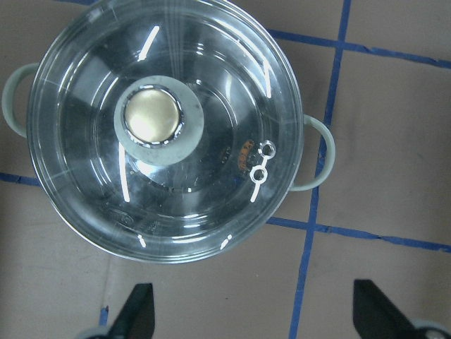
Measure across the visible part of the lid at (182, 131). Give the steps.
Physical size ≈ 24.4 cm
Edge pixels: (27, 131), (301, 131)
Size in pixels = 301 - 27 = 274 px
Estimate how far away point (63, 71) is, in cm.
29.6
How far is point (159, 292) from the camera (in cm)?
41.9
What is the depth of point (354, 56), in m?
0.421
